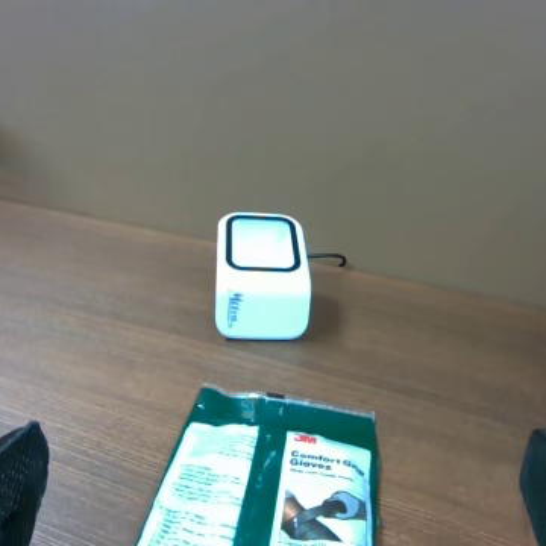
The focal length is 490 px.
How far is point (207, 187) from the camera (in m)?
0.660
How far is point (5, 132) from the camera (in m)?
0.715
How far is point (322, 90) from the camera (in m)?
0.567
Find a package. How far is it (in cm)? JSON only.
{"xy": [270, 475], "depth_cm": 30.8}
